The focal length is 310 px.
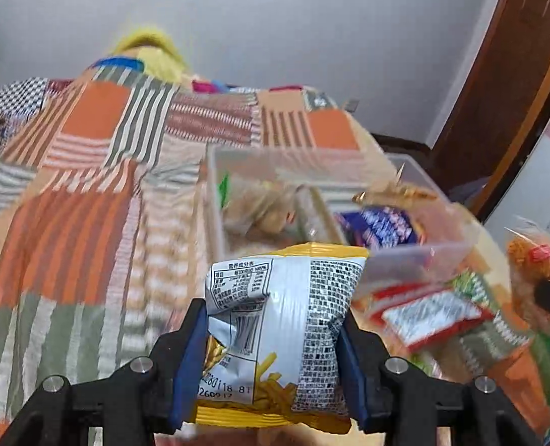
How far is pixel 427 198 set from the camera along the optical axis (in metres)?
0.307

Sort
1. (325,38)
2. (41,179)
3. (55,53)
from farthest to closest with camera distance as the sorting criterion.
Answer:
(325,38)
(55,53)
(41,179)

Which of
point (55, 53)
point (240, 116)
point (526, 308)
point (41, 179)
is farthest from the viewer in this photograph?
point (55, 53)

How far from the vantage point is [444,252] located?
250mm

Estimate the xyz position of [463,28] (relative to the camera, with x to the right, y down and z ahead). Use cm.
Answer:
(130.1, -134.7, 152.6)

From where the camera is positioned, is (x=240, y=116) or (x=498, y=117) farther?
(x=498, y=117)

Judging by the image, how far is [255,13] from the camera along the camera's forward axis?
4.163 ft

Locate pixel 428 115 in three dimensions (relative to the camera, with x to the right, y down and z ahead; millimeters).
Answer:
(1152, -815, 2030)

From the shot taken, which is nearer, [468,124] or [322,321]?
[322,321]

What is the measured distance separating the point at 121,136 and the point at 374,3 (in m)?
1.585

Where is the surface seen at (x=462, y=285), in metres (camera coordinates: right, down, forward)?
(0.195, 0.064, 0.275)

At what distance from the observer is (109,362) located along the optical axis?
0.204 m

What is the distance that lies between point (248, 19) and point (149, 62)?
855mm

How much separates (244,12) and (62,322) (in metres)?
1.522

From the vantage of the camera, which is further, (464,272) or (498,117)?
(498,117)

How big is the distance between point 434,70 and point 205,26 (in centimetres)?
151.8

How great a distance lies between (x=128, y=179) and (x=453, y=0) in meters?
2.167

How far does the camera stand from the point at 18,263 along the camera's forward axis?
252 mm

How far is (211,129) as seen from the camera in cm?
57.2

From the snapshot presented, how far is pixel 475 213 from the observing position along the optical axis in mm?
1224

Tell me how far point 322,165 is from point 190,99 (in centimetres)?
40.8

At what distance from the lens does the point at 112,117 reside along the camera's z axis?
53.0cm

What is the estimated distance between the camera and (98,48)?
1132 millimetres
